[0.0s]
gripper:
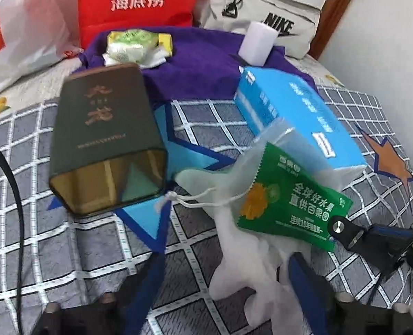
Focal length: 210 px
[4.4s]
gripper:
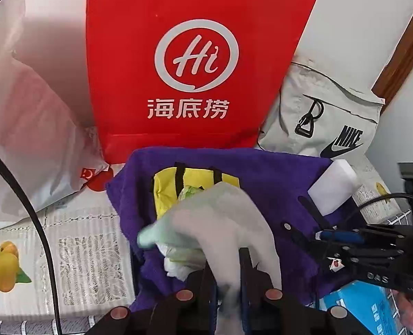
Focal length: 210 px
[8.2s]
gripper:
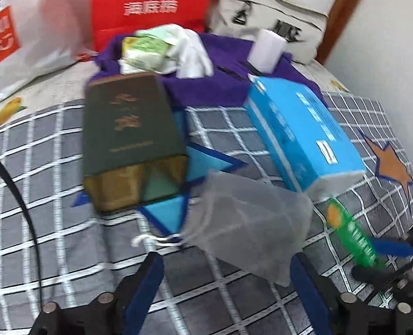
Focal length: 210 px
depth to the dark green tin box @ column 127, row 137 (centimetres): 14.2
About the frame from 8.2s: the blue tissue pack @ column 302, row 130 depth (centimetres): 19.3
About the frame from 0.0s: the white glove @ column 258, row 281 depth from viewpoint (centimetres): 10.6
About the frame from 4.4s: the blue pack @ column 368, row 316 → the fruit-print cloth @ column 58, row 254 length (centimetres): 35.8
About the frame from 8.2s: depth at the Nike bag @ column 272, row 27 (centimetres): 38.9
